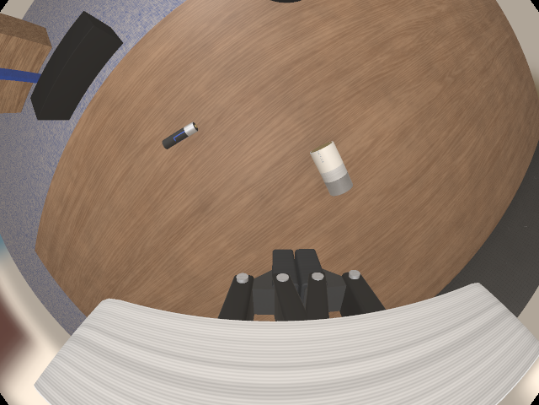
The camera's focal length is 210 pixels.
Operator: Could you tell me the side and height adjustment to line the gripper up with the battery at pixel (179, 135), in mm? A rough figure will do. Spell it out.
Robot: one hundred twenty-nine millimetres left / seventy-four millimetres up
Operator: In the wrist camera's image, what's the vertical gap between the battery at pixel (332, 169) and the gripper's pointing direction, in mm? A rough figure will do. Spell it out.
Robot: thirty millimetres up
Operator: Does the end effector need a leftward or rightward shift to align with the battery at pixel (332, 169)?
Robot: right
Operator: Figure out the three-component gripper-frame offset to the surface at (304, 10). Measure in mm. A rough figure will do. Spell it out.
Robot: thirty-five millimetres right / two hundred sixty-four millimetres up / one hundred eighty millimetres forward
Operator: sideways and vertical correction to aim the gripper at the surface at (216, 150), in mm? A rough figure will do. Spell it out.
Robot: eighty-three millimetres left / fifty-one millimetres up
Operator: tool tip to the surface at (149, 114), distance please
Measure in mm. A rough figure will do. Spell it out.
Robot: two hundred seventy-six millimetres
